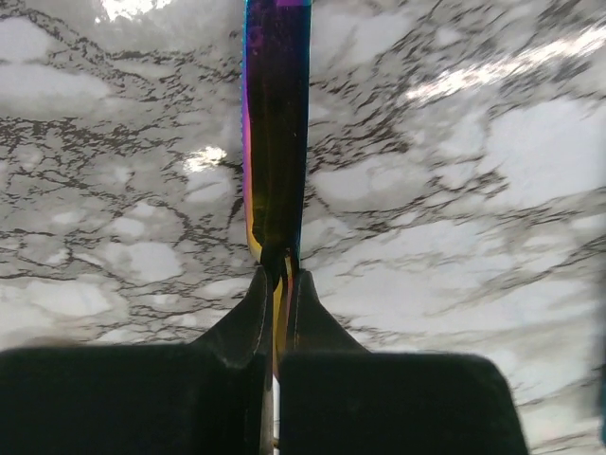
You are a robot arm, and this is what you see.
Question: How far into the scene is the spot at (39,161), counting from the camera?
Answer: The spot at (39,161) sits about 12 cm away.

Question: how far away is the spot at (432,96) from the camera in this shot
Answer: Its depth is about 11 cm.

Question: By what amount is the spot at (425,237) deeper than the spot at (530,79)?
Answer: It's 4 cm deeper.

Question: How far is the spot at (321,291) from where the picture was taken?
Answer: The camera is 16 cm from the spot at (321,291).

Question: Estimate depth: the spot at (555,161).
Answer: Estimated at 13 cm.

